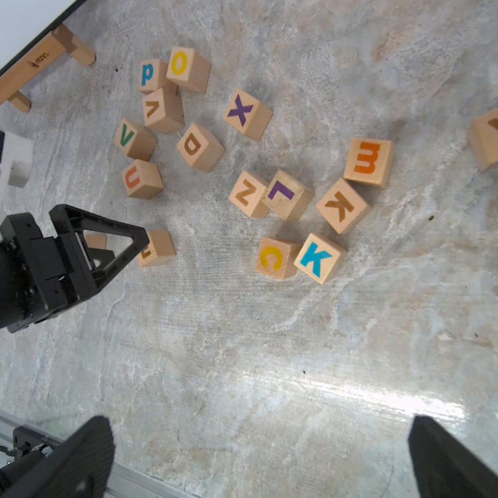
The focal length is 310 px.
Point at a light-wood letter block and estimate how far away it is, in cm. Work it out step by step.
Pixel: (321, 255)
Edges: (301, 247), (337, 269)
Size in the image = √((337 − 301)² + (269 − 247)²) = 42 px
Actual size ≈ 3.3 cm
Depth = focal length × actual size / size in the image = 310 × 3.3 / 42 = 24.4 cm
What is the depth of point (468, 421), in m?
0.24
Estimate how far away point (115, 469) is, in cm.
42.3
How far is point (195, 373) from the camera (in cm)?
35.4
